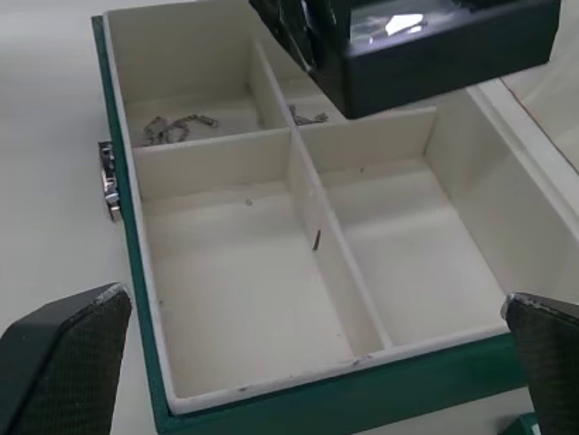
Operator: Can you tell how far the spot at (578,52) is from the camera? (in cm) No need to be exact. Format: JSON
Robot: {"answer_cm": 24}
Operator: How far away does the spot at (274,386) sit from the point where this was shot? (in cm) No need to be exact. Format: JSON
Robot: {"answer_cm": 16}
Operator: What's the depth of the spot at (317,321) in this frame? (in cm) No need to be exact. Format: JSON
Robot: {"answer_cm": 24}
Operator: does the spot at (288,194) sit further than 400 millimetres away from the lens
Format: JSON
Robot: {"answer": false}
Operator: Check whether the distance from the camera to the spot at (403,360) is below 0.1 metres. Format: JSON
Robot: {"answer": false}
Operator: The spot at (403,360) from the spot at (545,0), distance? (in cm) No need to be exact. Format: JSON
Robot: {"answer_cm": 11}
